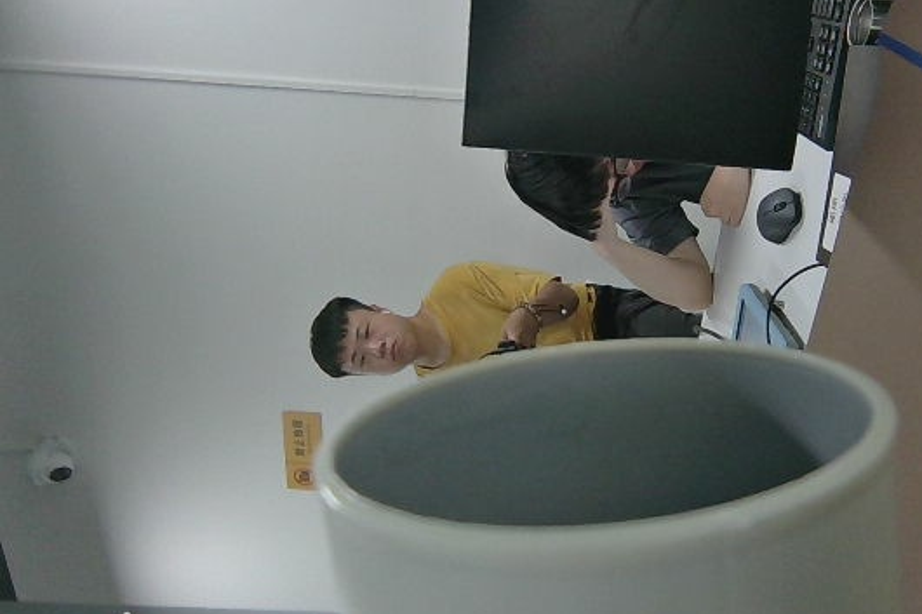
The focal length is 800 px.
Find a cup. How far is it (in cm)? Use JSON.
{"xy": [635, 501], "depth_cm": 15.4}
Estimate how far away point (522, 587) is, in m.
0.087
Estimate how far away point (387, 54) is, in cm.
256.1
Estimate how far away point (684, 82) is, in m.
0.743
